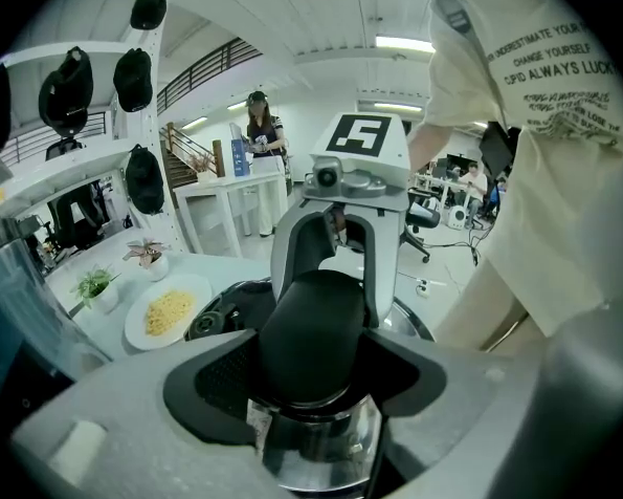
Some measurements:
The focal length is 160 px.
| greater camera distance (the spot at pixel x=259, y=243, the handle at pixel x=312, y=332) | spot at pixel x=259, y=243 |
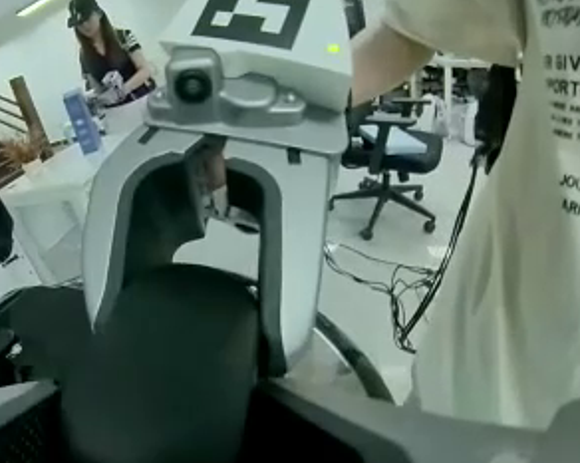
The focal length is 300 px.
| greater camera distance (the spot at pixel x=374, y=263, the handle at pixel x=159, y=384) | spot at pixel x=374, y=263 |
